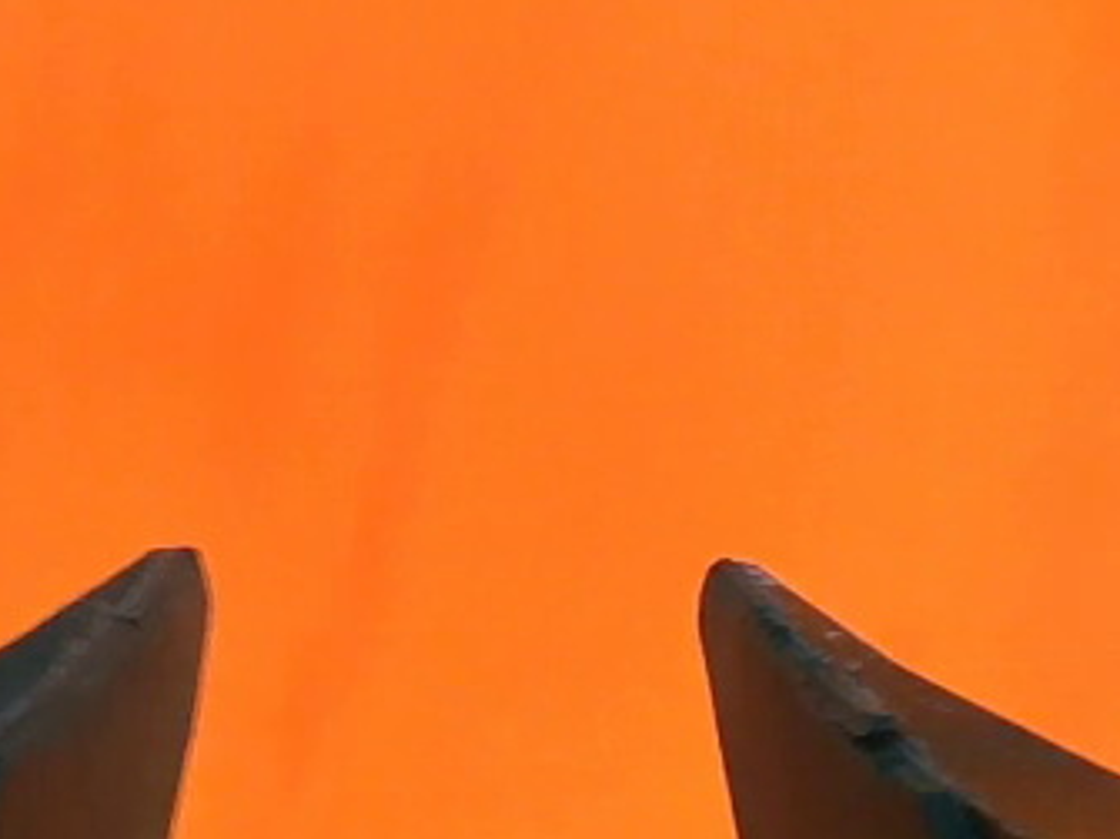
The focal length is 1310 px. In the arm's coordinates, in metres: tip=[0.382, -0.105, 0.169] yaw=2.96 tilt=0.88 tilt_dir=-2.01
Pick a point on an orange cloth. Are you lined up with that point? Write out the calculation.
Orange cloth: at (402, 175)
Where the gripper would land if lowered vertically: (253, 495)
Error right in the image ≈ 0.035 m
Error up in the image ≈ 0.076 m
Image right, in the arm's axes = (cos(yaw), sin(yaw)) = (cos(2.96), sin(2.96)) = (-0.984, 0.181)
Image up, in the arm's axes = (-sin(yaw), cos(yaw)) = (-0.181, -0.984)
Move = error right × image right + error up × image up = 0.035 × (-0.984, 0.181) + 0.076 × (-0.181, -0.984) = (-0.048, -0.068) m
Goal = tip + move = (0.382, -0.105) + (-0.048, -0.068) = (0.334, -0.173) m
Distance to move = √((-0.048)² + (-0.068)²) = 0.083 m
Lined up (within 0.02 m)? 0.083 ≥ 0.02, so no
